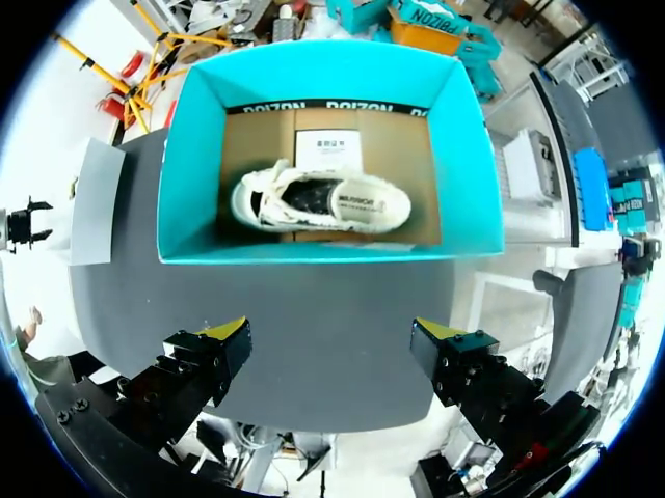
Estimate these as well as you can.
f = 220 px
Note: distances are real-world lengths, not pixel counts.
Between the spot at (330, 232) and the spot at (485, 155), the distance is 25.7 cm.
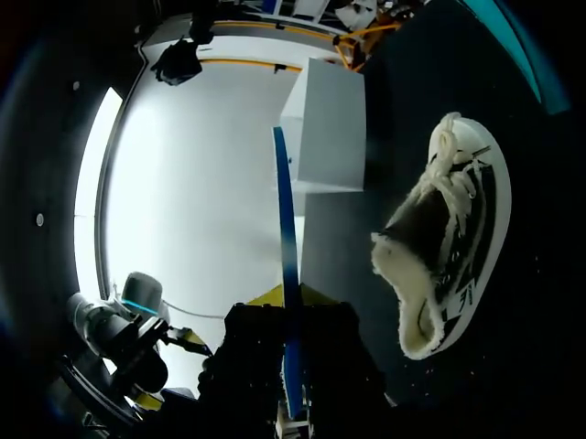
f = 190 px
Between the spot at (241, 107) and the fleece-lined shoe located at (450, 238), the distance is 189.1 cm.
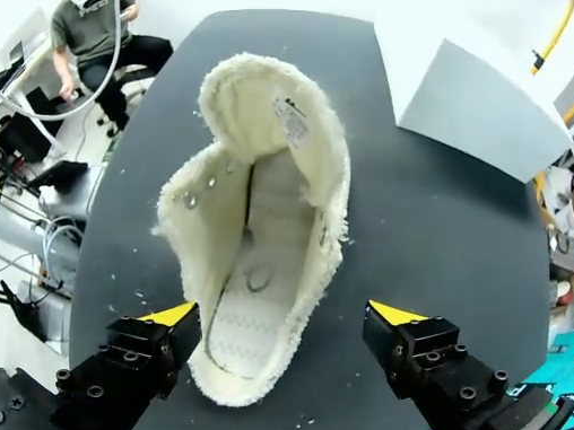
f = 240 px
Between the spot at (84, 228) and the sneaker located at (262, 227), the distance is 98.7 cm.
